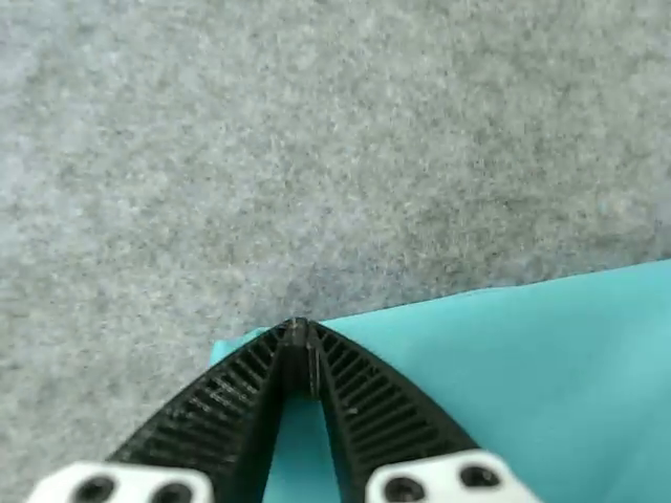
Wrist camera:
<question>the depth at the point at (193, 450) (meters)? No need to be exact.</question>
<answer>About 0.08 meters.</answer>
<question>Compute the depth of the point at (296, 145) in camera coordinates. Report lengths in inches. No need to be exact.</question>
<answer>Roughly 5 inches from the viewpoint.</answer>
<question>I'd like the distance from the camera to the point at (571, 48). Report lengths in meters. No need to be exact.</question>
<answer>Depth: 0.15 meters.</answer>
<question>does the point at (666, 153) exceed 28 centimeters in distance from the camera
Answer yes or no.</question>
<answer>no</answer>
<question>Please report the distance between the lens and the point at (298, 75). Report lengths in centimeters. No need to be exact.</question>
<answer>The depth is 14 centimeters.</answer>
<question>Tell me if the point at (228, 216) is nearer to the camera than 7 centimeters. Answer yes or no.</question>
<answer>no</answer>
